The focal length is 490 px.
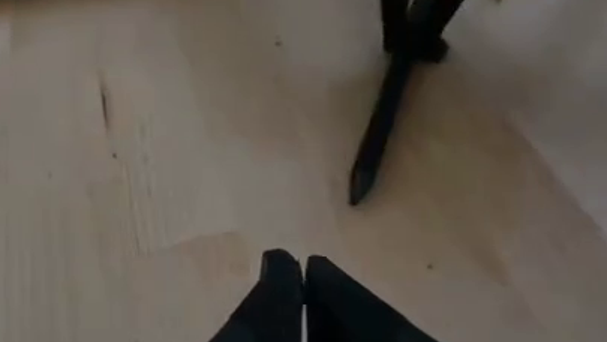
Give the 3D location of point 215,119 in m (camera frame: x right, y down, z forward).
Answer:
(-0.040, -0.023, 0.217)

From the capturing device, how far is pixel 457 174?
0.207m

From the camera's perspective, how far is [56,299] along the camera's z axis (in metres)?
0.161

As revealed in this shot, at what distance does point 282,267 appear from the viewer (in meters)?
0.097

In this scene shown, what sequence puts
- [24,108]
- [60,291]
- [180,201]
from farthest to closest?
[24,108] → [180,201] → [60,291]

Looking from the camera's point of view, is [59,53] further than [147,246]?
Yes

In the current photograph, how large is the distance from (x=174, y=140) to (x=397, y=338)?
0.528ft

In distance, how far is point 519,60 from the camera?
25.2cm

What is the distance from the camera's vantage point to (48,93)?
0.221 meters

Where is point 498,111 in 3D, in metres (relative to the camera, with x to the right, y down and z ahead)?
(0.087, -0.026, 0.230)

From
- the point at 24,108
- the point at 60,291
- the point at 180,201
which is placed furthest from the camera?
the point at 24,108

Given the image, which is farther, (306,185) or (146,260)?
(306,185)

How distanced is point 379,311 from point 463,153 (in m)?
0.150

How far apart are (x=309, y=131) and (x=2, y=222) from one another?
0.132 meters

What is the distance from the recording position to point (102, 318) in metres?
0.158

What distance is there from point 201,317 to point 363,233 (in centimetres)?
6.8

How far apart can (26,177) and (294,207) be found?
11.2 centimetres

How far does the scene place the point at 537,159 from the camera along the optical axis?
0.704ft

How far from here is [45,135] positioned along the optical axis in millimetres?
205

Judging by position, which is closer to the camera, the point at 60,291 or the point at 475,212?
the point at 60,291

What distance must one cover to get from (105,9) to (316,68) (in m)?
0.123

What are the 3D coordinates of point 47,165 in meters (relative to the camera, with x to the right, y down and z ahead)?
(-0.109, -0.002, 0.196)

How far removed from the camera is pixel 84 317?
15.8cm
